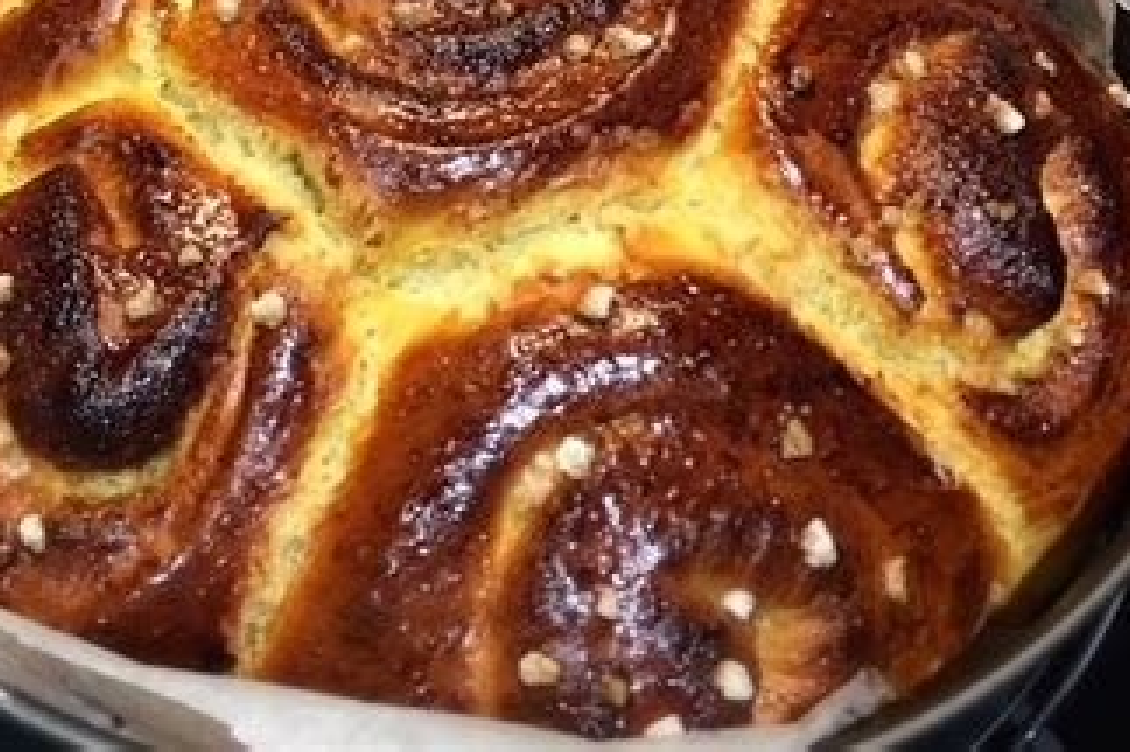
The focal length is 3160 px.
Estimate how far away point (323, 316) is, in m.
0.51
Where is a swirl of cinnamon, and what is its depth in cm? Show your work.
Location: (631, 522)
Edge pixels: (316, 543), (974, 508)
Size in pixels = sqrt((974 - 316)^2 + (543 - 508)^2) = 659 px
Actual size: about 10.2 cm
Distance = focal length * actual size / size in pixels = 3160 * 10.2 / 659 = 48.9 cm
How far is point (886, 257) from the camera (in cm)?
51.4
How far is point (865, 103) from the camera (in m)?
0.53
